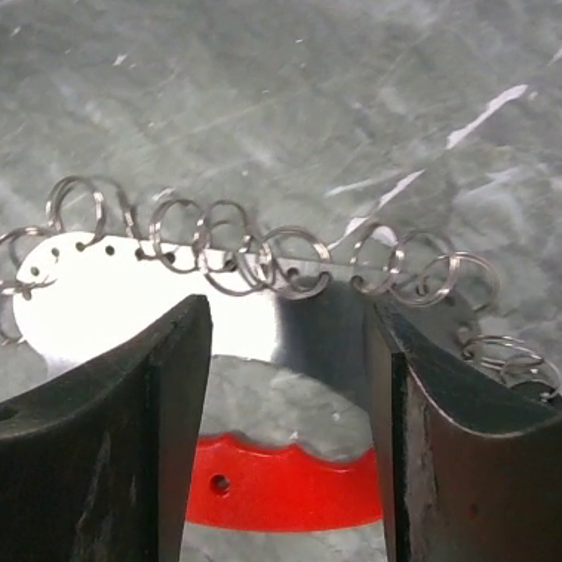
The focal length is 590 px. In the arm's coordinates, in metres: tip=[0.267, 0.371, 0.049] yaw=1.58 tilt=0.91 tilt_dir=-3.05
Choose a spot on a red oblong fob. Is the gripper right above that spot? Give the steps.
Red oblong fob: pixel (249, 487)
Spot straight below the gripper: (312, 292)
Gap right in the image: about -0.021 m
Gap up in the image: about -0.063 m
Image right, in the arm's axes = (cos(yaw), sin(yaw)) = (cos(1.58), sin(1.58)) = (-0.009, 1.000)
Image up, in the arm's axes = (-sin(yaw), cos(yaw)) = (-1.000, -0.009)
Move = gap right * image right + gap up * image up = -0.021 * (-0.009, 1.000) + (-0.063) * (-1.000, -0.009) = (0.063, -0.020) m
Target = tip + move = (0.267, 0.371) + (0.063, -0.020) = (0.330, 0.351) m
Length of the move = sqrt(0.063^2 + (-0.020)^2) = 0.066 m
Lined up (within 0.02 m)? 0.066 >= 0.02, so no
